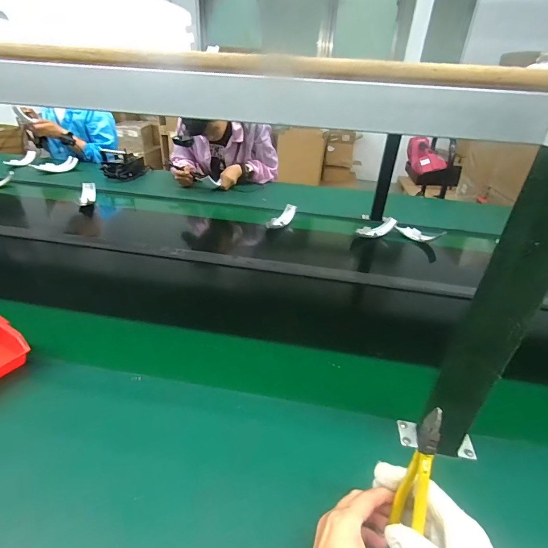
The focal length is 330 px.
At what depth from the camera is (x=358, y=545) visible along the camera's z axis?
30.4cm

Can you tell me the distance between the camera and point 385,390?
55.4 centimetres

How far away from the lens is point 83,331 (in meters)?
0.64

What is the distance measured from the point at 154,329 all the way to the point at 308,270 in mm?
440

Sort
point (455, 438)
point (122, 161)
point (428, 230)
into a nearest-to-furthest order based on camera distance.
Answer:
point (455, 438) → point (428, 230) → point (122, 161)

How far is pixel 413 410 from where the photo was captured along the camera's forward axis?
51.3 centimetres

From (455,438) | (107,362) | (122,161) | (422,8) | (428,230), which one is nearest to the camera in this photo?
(455,438)

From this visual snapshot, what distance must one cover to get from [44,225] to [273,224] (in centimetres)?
155.5

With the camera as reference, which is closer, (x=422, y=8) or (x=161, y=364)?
(x=161, y=364)

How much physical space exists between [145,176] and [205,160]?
12.11 inches

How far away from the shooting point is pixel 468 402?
40.4 cm

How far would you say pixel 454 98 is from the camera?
0.957ft

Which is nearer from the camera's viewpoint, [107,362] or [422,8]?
[107,362]

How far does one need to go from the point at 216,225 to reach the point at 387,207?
895 mm

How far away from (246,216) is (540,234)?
1.33 m

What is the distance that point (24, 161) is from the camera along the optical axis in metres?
1.66

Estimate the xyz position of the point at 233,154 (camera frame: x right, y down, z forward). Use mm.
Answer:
(-184, -547, 1507)

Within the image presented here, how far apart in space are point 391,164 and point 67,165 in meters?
1.46

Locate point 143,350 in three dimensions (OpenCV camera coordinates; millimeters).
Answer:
(-258, 150, 650)

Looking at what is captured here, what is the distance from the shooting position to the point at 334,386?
1.897ft

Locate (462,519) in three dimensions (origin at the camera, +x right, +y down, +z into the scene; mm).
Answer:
(180, 236, 316)

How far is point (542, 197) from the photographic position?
0.29 meters

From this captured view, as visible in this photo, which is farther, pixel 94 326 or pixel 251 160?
pixel 251 160
